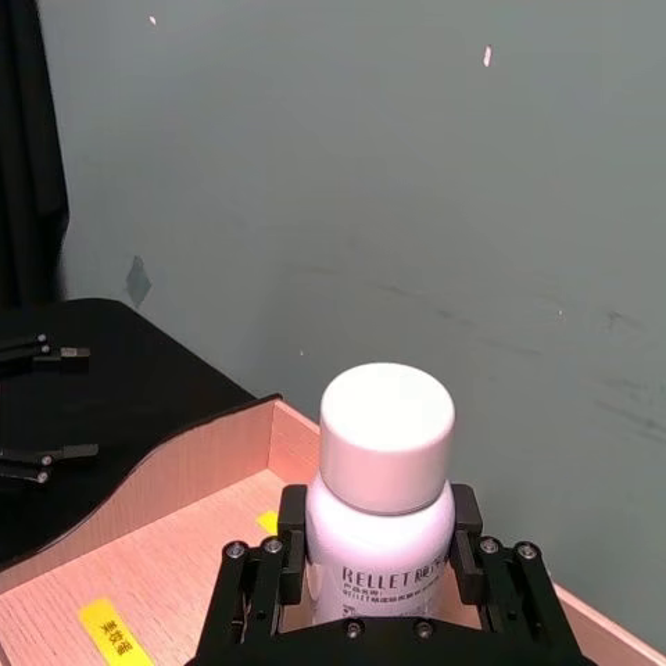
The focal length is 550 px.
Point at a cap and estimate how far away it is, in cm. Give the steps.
Location: (387, 412)
Edge pixels: (385, 512), (388, 364)
Size in pixels = √((388 − 385)² + (512 − 364)²) = 148 px
Real size ≈ 3.7 cm
Depth = focal length × real size ÷ size in pixels = 550 × 3.7 ÷ 148 = 13.8 cm
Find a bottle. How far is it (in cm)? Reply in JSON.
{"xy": [378, 496], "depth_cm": 12.8}
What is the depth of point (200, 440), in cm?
31.8
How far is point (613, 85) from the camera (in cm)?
31.6
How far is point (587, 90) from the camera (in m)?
0.326
